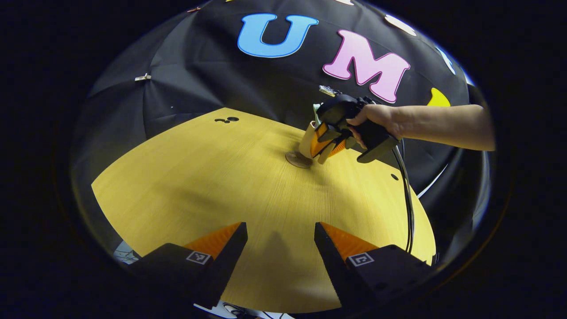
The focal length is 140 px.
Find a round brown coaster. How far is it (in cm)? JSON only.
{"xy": [295, 160], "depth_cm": 42.8}
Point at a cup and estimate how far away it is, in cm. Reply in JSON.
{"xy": [306, 141], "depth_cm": 40.3}
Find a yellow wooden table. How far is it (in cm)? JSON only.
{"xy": [199, 186], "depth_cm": 24.0}
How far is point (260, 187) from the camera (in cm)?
29.2
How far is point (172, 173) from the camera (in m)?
0.237
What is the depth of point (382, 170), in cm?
58.3
